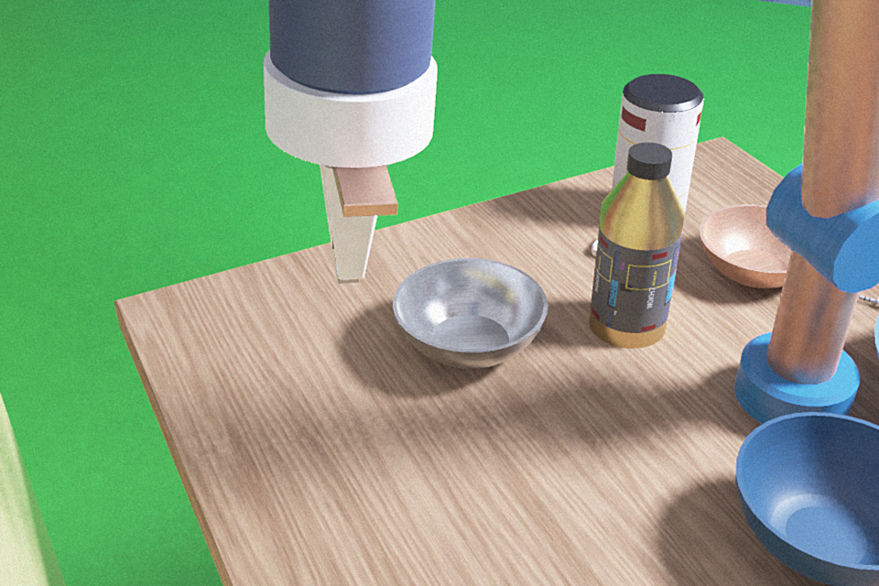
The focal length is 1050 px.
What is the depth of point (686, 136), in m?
0.860
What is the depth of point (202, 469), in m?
0.689
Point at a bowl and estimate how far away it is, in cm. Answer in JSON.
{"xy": [744, 246], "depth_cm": 88.6}
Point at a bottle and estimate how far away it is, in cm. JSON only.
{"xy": [637, 252], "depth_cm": 73.5}
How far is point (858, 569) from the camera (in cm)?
56.3
